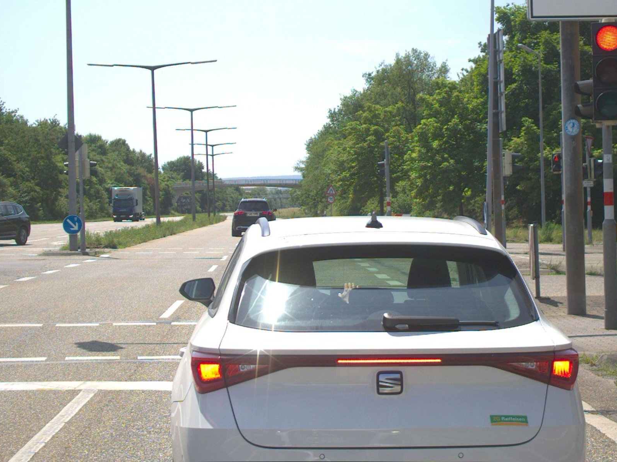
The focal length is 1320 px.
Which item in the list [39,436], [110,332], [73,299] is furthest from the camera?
[73,299]

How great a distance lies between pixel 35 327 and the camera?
16.2 metres

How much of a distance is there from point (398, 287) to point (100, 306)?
14.5 m

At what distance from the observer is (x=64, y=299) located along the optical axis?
20.6 meters

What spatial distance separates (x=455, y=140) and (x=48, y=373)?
184 feet

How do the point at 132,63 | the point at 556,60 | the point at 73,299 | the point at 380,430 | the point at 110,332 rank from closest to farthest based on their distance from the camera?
1. the point at 380,430
2. the point at 110,332
3. the point at 73,299
4. the point at 556,60
5. the point at 132,63

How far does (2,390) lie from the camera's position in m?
10.8

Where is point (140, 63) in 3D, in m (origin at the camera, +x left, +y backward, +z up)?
(8.90, -70.01, 8.82)

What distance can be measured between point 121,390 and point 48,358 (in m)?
2.37

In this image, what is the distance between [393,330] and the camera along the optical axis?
4.82 meters

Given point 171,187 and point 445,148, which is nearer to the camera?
point 445,148

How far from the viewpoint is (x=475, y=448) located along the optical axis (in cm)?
472

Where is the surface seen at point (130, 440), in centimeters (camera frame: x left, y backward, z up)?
(114, -848, -134)

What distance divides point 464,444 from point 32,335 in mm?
11004

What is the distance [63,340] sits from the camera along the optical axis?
1468cm

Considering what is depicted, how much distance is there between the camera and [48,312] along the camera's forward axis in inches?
724

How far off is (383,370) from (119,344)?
381 inches

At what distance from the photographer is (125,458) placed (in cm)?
784

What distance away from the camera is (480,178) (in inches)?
2519

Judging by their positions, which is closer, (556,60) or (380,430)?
(380,430)

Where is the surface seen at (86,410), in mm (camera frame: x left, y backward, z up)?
(1626, -9686, -1309)

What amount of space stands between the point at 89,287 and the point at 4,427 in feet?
48.5

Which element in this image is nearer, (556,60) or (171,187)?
(556,60)
